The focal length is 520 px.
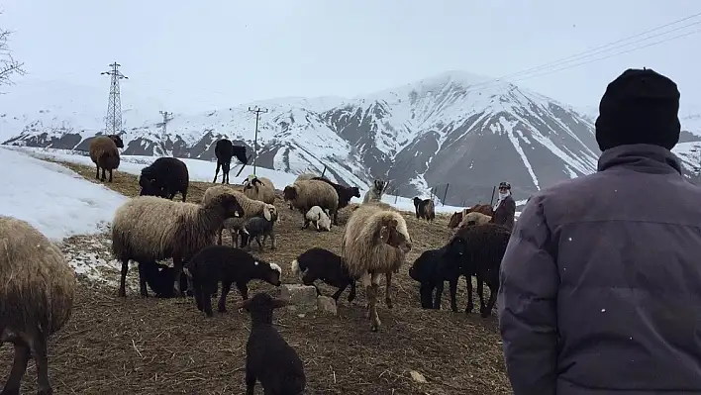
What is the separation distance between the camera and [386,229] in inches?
288

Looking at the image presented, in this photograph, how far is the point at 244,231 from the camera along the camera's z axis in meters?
10.9

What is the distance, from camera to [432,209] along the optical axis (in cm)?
1950

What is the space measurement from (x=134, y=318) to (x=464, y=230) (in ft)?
16.8

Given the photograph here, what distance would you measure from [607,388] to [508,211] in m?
9.58

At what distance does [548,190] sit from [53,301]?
4.40 m

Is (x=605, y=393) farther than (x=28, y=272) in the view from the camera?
No

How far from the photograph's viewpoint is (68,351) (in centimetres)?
559

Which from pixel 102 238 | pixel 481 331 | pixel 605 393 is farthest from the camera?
pixel 102 238

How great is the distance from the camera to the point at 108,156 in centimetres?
1619

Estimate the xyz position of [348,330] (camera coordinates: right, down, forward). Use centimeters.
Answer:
(-3, 170, 664)

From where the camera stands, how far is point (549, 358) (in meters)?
1.94

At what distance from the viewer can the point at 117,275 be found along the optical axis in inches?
343

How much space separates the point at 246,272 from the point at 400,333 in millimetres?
2282

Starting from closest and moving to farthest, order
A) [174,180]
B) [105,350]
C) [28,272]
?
[28,272]
[105,350]
[174,180]

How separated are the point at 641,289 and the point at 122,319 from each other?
6252mm

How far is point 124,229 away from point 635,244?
761cm

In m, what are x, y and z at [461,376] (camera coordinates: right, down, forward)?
(1.23, 1.98, 5.73)

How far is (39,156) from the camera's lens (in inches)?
941

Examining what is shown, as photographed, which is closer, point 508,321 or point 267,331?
point 508,321

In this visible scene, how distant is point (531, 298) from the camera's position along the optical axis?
1.94m

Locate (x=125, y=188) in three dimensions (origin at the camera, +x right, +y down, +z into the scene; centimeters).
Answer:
(-675, -27, 1555)

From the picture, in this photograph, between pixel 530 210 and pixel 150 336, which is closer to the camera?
pixel 530 210
